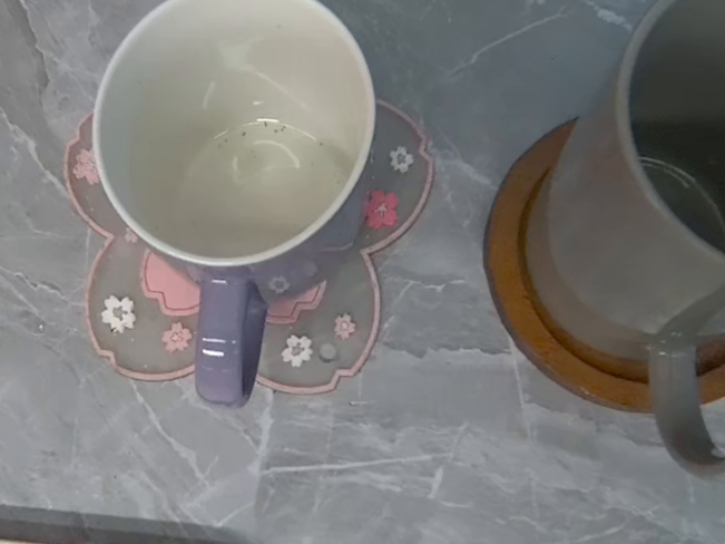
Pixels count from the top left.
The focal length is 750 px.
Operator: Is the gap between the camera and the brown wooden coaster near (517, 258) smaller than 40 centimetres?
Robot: Yes
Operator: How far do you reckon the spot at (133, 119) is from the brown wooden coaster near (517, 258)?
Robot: 14.9 centimetres
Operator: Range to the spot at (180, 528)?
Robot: 28.0 centimetres
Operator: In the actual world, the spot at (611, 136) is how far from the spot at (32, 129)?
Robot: 24.3 centimetres
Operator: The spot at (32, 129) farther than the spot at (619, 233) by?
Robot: 11.3 centimetres
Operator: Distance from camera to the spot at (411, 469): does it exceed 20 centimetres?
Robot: Yes
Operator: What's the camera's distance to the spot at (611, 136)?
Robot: 18.9 centimetres
